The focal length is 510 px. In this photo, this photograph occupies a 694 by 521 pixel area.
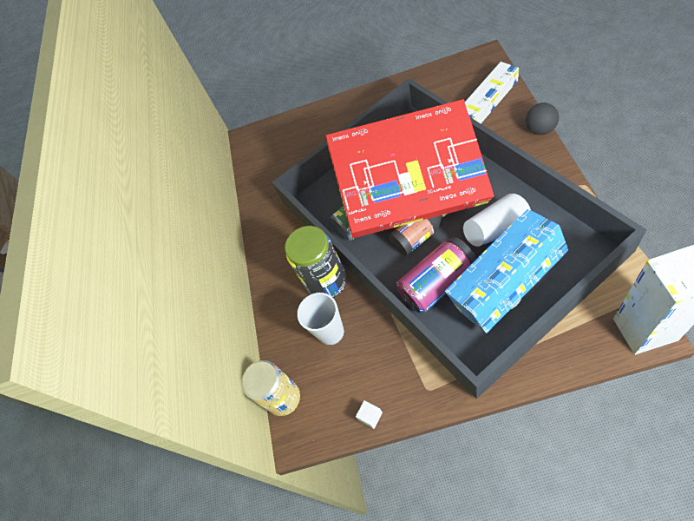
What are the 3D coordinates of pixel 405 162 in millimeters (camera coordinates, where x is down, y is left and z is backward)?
(-183, -110, -953)

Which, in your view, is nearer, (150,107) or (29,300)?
(29,300)

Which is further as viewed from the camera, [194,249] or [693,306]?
[194,249]

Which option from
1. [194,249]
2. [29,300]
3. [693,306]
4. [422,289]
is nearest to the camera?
[29,300]

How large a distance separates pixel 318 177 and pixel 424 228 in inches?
12.13

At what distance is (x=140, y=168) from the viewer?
0.714 m

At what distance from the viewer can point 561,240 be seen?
85.9 cm

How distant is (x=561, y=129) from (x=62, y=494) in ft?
7.889

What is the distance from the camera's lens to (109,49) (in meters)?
0.735

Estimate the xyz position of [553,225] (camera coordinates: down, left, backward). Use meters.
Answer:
(-0.058, -0.340, -0.839)

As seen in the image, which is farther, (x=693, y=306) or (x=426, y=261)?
(x=426, y=261)

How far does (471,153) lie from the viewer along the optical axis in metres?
0.951

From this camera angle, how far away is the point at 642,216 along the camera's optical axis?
6.151 feet

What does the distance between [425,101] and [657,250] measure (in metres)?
1.172

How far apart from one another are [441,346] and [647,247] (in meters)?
1.350

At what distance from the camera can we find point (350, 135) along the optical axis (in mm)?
963

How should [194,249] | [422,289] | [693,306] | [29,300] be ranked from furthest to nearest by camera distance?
[422,289] → [194,249] → [693,306] → [29,300]

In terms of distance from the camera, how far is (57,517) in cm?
179.8

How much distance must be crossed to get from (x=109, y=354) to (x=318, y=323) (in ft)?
1.659

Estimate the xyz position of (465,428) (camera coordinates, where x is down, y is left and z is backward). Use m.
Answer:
(0.544, -0.384, -1.648)

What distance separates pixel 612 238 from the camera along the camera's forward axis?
934 mm

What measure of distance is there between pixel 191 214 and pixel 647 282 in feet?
2.330

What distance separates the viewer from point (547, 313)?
0.828 metres
